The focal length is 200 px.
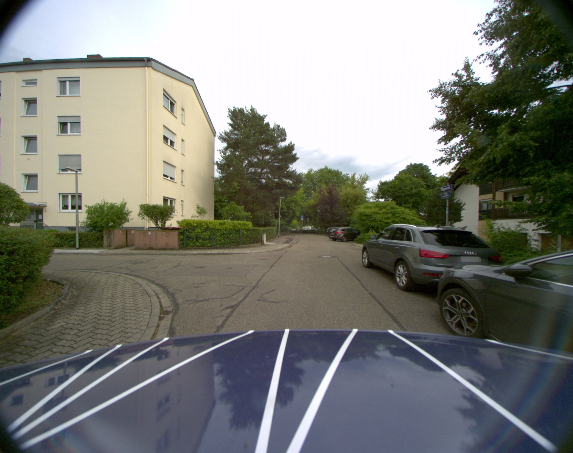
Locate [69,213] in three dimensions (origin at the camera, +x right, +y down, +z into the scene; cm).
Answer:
(-1576, -108, 1454)

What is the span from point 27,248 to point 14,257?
295 mm

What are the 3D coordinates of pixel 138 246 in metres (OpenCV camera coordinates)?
(-8.37, 0.97, 11.32)

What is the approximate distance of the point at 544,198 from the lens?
14.2 ft

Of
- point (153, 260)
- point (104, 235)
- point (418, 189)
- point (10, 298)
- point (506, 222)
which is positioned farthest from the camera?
point (418, 189)

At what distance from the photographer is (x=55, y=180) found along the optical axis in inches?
572

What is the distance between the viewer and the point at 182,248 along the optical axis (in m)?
11.4

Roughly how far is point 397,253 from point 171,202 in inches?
706

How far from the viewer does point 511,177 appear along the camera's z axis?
517cm

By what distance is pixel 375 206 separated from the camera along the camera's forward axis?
66.7 feet

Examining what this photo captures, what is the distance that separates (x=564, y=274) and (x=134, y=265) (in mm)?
10623

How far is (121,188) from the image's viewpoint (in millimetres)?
14350

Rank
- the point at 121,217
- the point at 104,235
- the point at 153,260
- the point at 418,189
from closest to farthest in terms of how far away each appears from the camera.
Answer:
the point at 153,260
the point at 104,235
the point at 121,217
the point at 418,189

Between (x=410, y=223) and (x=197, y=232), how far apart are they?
17838 mm

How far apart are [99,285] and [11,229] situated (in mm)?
2784

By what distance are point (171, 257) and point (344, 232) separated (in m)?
16.0

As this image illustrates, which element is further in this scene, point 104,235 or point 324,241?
point 324,241

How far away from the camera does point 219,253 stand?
11.2 metres

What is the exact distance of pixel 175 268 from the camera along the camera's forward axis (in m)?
7.70

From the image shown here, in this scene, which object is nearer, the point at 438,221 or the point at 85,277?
the point at 85,277

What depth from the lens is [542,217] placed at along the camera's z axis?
4456 millimetres

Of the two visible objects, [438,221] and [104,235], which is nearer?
[104,235]

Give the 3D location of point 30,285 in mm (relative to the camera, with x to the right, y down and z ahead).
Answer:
(-3582, 786, 2799)
